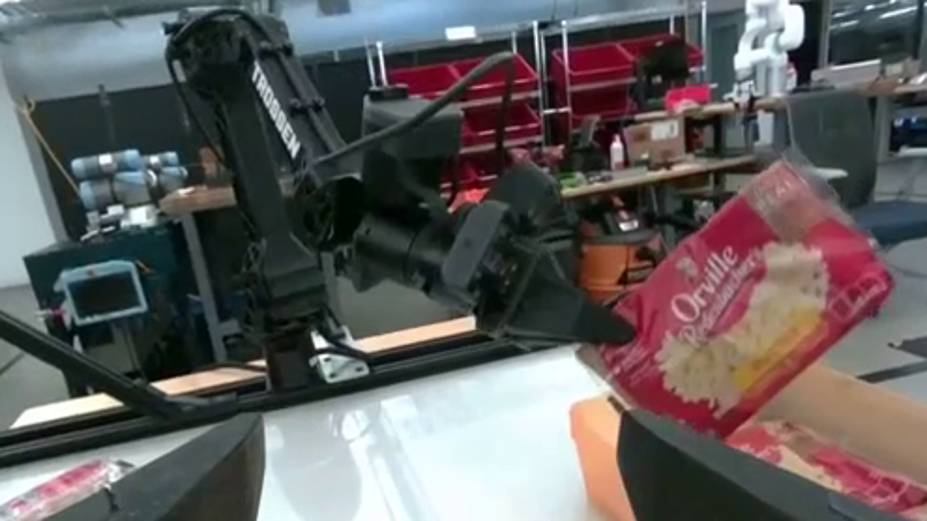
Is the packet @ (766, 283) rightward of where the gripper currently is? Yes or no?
yes

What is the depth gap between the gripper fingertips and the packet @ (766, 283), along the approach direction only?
22.6 centimeters

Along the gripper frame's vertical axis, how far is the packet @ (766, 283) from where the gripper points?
3.7 centimeters down

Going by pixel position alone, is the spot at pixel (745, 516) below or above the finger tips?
below

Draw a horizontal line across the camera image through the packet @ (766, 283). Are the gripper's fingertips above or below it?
below

